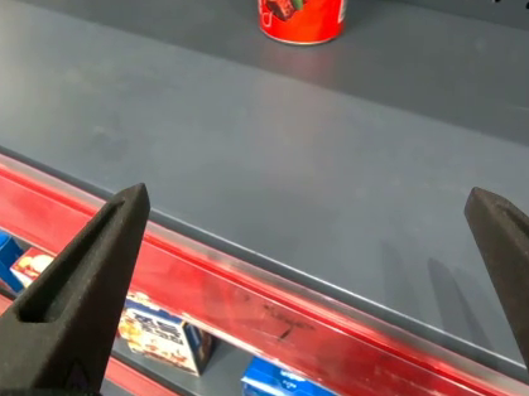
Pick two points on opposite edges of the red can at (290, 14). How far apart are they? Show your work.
Physical size ≈ 6.0 cm
Endpoints: (260, 14), (344, 14)
Size in pixels = 344 - 260 = 84 px
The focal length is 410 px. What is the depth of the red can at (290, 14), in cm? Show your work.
Depth = focal length × physical size / size in pixels = 410 × 6.0 / 84 = 29.3 cm
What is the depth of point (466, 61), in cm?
29.3
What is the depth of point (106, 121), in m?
0.23
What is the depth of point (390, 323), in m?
0.17
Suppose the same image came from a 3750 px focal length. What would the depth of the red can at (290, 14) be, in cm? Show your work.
Depth = focal length × physical size / size in pixels = 3750 × 6.0 / 84 = 267.9 cm
